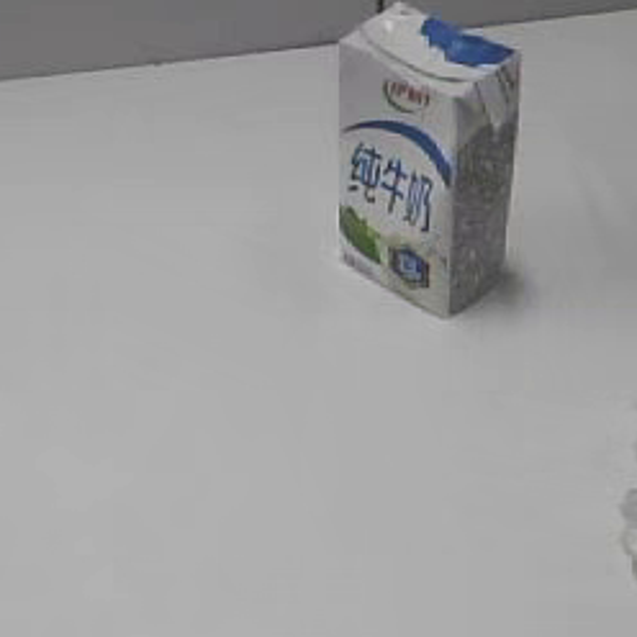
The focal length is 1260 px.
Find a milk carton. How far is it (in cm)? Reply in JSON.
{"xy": [427, 91], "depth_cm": 45.0}
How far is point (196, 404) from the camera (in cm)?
49.1
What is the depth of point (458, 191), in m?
0.470
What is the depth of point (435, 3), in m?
0.674
